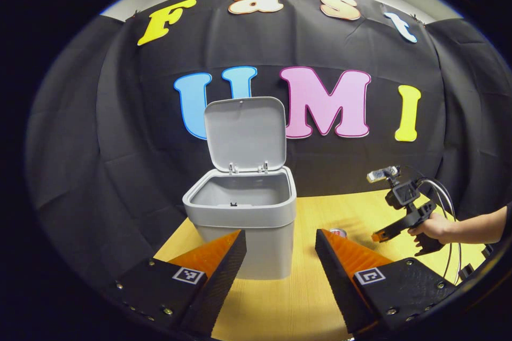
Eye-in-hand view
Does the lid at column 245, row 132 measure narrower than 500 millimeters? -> yes
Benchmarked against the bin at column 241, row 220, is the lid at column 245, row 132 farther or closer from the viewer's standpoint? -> farther
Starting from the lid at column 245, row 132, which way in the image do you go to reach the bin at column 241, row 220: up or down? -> down
